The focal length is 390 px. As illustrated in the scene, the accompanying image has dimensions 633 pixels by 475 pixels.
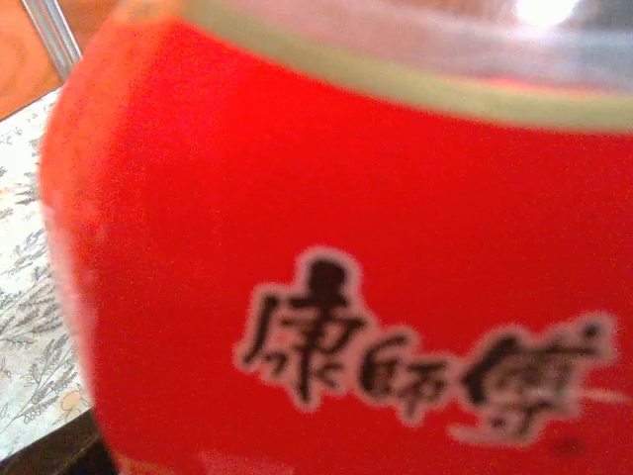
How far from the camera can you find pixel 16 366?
24.6 centimetres

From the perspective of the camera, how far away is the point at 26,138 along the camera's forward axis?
50.9cm

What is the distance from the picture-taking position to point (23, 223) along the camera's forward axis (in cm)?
36.3

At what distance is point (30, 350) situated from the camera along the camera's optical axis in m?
0.25

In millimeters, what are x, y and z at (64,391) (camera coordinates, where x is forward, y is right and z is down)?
(230, -152, 93)

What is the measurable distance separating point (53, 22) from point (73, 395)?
69.3 centimetres

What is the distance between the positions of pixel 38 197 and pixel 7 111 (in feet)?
1.14

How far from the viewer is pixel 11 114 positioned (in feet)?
1.91

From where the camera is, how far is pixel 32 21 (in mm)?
641

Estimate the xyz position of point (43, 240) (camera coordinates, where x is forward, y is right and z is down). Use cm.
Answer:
(34.1, -24.5, 0.4)

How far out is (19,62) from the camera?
2.054 feet

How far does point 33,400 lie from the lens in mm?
227

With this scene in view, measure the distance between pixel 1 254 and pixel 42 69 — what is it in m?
0.50

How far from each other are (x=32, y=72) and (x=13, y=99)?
0.06 metres

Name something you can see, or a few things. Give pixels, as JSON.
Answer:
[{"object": "red plastic bottle", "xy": [297, 198]}]
